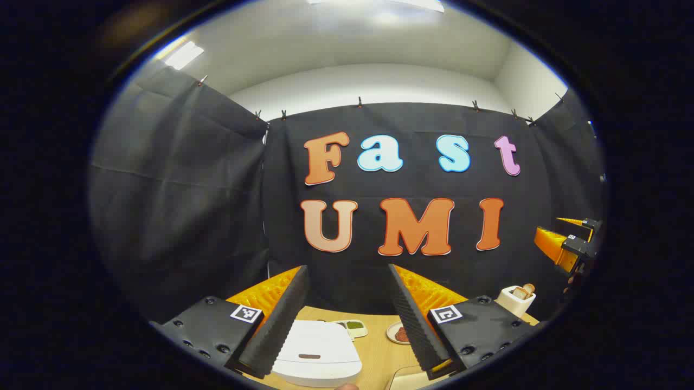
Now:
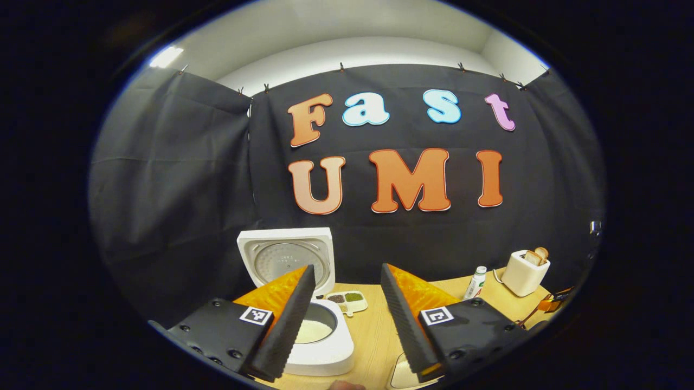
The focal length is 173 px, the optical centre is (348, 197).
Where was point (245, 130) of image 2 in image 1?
[259, 159]
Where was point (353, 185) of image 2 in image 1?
[362, 229]
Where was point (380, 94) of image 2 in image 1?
[396, 138]
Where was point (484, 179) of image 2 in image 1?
[484, 226]
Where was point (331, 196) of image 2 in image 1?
[341, 237]
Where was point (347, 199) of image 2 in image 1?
[356, 241]
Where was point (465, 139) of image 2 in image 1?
[471, 188]
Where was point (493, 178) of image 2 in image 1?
[492, 224]
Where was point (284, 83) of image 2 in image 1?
[302, 113]
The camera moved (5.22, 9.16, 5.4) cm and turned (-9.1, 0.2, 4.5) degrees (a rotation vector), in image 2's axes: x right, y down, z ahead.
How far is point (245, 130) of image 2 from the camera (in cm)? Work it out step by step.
In image 1: (259, 159)
Lens distortion: too large to triangulate
Depth by eye ≈ 90.3 cm
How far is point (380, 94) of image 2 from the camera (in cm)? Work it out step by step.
In image 1: (396, 138)
Lens distortion: too large to triangulate
Depth by eye ≈ 70.8 cm
